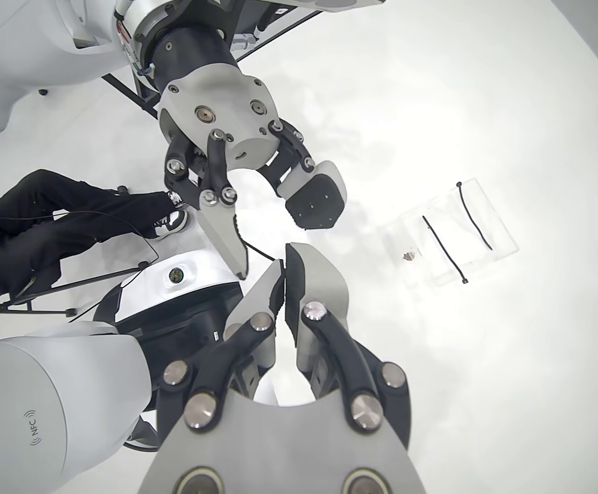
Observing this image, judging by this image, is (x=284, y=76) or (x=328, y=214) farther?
(x=284, y=76)

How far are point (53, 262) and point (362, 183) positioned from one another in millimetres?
1062

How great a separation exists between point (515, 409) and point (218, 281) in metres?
0.595

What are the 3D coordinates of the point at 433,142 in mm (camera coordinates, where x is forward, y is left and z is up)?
(294, -193, 138)

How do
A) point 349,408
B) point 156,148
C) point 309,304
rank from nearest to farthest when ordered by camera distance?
point 349,408
point 309,304
point 156,148

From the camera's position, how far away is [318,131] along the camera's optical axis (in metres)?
0.339

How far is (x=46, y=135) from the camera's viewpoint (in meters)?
1.405

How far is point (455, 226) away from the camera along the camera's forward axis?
28.0 centimetres

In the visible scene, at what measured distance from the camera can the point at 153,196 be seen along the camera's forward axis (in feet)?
3.041

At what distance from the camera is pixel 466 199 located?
0.278m

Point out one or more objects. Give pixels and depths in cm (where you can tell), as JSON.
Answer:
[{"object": "clear sheet", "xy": [498, 236]}, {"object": "small brown scrap", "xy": [409, 256], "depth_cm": 29.3}]

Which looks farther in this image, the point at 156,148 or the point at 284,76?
the point at 156,148

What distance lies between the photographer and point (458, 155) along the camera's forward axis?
11.20 inches

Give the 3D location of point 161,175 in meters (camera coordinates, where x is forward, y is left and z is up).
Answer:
(1.111, 0.648, 0.343)

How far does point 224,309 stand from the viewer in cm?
65.7

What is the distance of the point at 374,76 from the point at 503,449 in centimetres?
52.3

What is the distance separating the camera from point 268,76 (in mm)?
370

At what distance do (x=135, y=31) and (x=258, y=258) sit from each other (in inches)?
10.95
